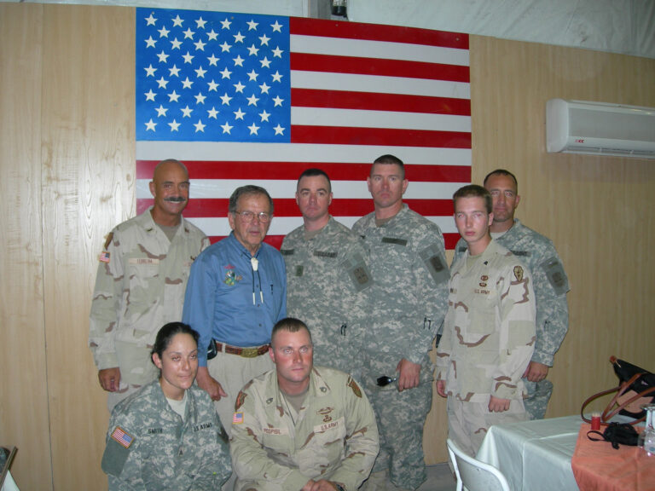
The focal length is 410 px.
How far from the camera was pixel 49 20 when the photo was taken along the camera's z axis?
113 inches

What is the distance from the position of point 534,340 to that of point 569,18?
11.1 ft

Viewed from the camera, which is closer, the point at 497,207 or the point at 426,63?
the point at 497,207

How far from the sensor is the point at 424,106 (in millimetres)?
3482

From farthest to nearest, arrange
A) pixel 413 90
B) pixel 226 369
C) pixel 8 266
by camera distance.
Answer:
pixel 413 90 > pixel 8 266 > pixel 226 369

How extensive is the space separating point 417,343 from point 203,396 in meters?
1.25

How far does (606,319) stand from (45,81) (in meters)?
5.04

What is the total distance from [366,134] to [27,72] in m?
2.45

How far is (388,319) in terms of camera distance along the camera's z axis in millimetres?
2600

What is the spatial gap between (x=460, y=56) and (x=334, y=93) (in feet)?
3.92

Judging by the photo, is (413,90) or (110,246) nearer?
(110,246)

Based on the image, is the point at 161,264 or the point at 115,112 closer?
the point at 161,264

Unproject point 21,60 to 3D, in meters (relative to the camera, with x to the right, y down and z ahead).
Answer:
(-2.10, -1.27, 2.85)

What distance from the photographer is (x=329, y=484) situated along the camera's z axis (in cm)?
171

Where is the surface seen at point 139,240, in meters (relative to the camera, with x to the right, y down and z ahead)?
(-1.13, -0.03, 2.49)

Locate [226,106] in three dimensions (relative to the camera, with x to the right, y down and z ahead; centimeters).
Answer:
(-76, -104, 312)

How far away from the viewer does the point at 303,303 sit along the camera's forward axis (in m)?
2.56

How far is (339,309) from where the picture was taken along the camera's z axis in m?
2.52

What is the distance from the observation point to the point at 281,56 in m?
3.23

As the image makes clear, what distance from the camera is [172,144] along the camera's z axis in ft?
9.91

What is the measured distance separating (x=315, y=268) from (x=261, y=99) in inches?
58.2

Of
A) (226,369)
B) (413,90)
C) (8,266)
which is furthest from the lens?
(413,90)

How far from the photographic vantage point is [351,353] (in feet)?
8.29
